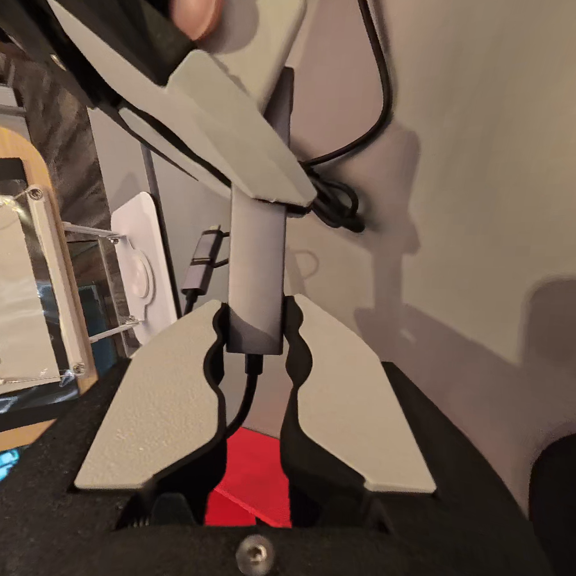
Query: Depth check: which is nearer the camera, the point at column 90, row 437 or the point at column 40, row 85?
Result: point at column 90, row 437
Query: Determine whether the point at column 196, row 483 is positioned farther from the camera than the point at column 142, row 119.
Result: no
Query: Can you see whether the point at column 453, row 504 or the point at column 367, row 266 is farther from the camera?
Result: point at column 367, row 266
